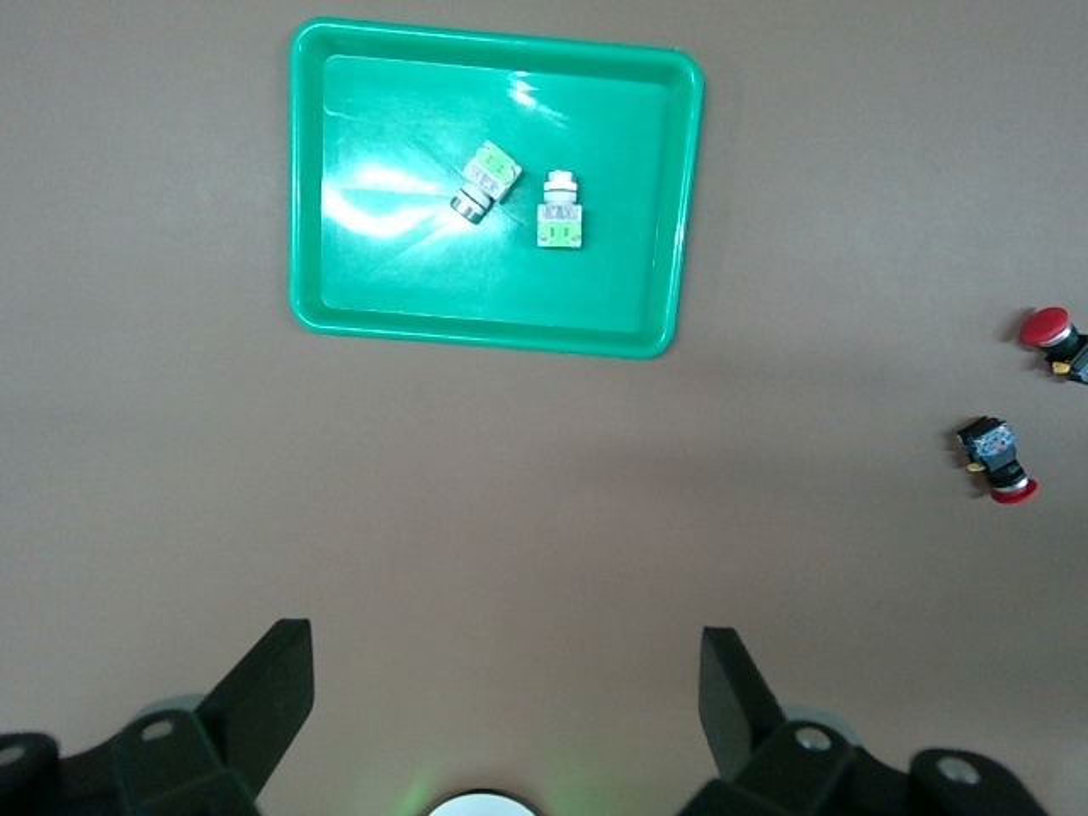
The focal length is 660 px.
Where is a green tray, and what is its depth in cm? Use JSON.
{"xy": [395, 102], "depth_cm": 55.9}
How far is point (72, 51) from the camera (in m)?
0.547
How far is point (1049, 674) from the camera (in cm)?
68.9
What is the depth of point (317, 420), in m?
0.618
